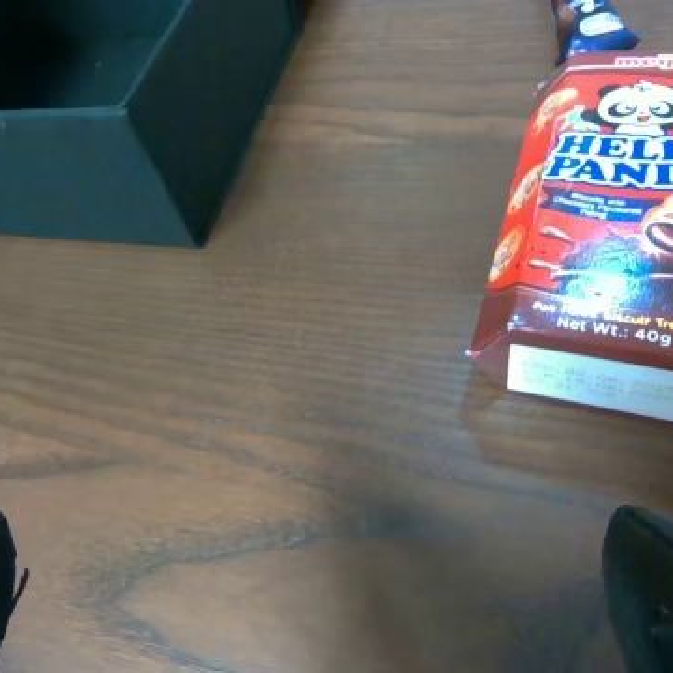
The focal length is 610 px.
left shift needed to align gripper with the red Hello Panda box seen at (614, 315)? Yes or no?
No
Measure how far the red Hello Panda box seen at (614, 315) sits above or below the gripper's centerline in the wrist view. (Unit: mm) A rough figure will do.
4 mm up
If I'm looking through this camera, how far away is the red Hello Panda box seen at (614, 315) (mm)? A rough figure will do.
174 mm
